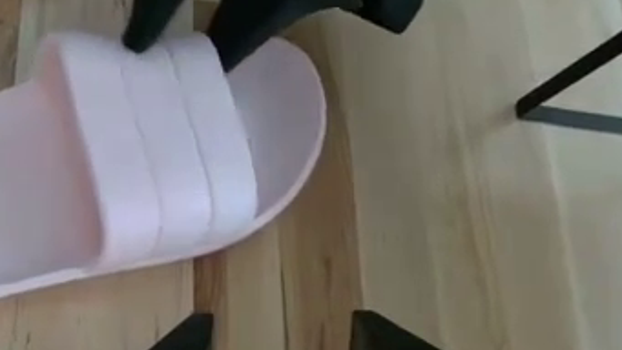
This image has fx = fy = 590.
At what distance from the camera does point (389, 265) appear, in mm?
315 mm

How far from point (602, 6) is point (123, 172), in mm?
375 mm

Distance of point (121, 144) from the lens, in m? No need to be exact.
0.22 m

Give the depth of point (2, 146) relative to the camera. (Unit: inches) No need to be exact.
9 in

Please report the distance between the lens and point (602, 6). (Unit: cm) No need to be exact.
45 cm

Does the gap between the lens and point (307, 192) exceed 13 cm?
Yes

